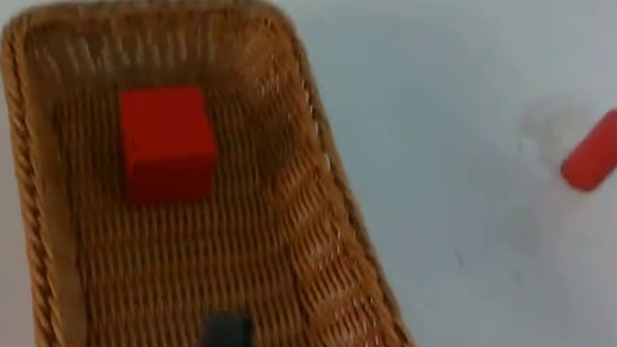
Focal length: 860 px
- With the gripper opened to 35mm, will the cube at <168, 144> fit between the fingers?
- No
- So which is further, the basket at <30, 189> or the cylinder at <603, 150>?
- The farther one is the cylinder.
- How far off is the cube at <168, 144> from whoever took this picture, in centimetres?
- 49cm.
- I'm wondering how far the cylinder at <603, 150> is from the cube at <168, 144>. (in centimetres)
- About 30cm, straight-line.
